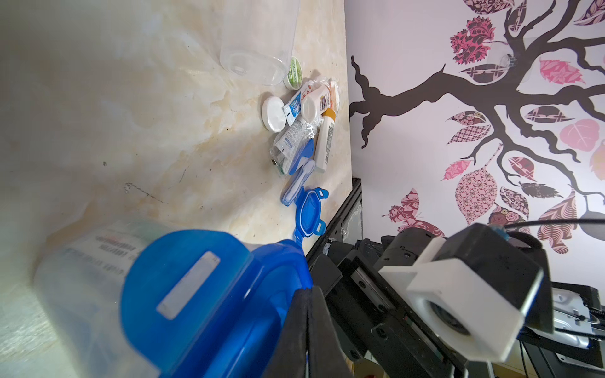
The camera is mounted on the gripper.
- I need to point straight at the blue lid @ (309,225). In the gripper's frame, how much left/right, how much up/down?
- Right by 1.0 centimetres, down by 17.7 centimetres.
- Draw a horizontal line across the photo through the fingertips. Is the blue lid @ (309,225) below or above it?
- Above.
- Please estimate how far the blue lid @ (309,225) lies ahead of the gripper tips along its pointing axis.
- 28.0 centimetres.
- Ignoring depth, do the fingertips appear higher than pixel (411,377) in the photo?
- Yes.
